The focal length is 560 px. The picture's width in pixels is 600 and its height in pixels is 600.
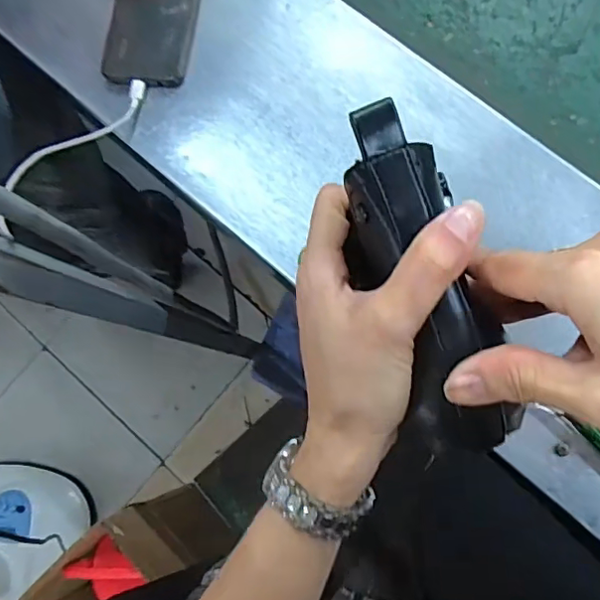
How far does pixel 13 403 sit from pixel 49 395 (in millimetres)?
98

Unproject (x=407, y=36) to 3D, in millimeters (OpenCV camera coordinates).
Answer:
(102, -248, 527)

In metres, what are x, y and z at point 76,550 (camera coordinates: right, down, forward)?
(-0.356, 0.405, 0.933)

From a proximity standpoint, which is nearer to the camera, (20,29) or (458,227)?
(458,227)

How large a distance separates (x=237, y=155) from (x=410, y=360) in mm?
345

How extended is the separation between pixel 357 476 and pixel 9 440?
1.25m

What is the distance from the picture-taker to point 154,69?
0.55 m

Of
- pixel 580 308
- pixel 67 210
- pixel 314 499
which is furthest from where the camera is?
pixel 67 210

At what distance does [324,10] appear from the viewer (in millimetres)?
520

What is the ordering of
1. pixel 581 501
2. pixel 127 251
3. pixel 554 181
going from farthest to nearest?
1. pixel 127 251
2. pixel 554 181
3. pixel 581 501

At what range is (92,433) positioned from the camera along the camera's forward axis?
4.347ft

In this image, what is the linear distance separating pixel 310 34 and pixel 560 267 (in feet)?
1.36

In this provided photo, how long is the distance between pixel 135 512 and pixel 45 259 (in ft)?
2.25

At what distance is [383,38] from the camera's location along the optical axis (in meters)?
0.51

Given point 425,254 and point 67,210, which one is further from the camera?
point 67,210

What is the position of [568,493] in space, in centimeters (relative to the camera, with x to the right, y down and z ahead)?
(21.2, 15.3, 42.1)

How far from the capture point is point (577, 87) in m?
0.50

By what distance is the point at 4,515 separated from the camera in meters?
1.27

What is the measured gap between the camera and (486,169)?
482mm

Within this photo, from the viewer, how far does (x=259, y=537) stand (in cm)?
24.9

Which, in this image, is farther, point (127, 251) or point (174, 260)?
point (174, 260)

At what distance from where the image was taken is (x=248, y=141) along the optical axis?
52.3 cm

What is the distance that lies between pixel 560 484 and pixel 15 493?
47.52 inches
